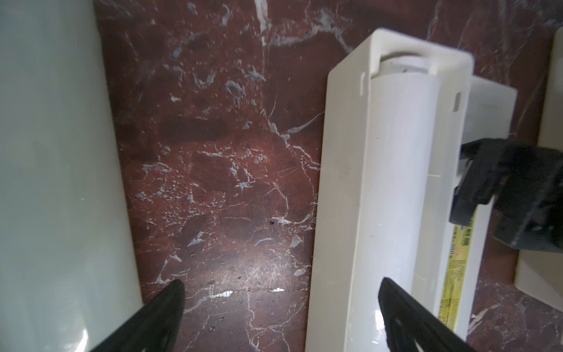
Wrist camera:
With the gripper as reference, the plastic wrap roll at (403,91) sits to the right.
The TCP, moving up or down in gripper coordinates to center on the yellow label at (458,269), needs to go 9.6 centimetres down.
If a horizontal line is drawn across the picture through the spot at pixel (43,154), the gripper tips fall below it.
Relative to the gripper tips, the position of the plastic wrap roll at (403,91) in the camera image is higher.
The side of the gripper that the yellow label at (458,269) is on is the right.
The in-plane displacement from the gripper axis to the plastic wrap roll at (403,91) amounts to 8.3 centimetres to the right and 7.6 centimetres up.
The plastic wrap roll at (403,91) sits 13.2 centimetres from the camera.
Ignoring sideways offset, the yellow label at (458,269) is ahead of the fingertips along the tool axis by 8.7 centimetres.
